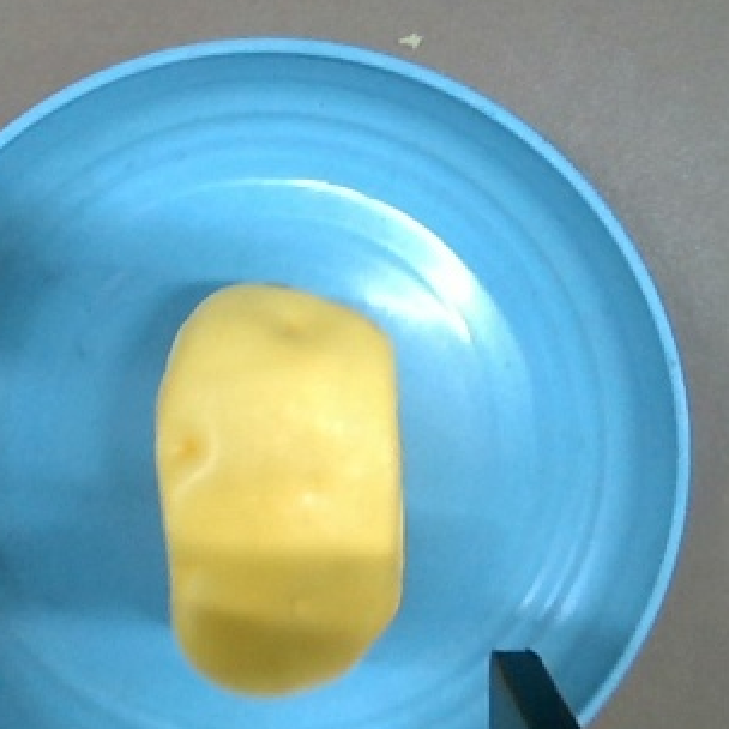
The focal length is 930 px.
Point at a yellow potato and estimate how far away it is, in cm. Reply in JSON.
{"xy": [276, 404], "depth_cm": 19.2}
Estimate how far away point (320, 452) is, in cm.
19.2
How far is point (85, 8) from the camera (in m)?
0.233
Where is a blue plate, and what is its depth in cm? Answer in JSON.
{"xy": [334, 171], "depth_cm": 22.6}
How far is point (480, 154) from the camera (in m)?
0.216
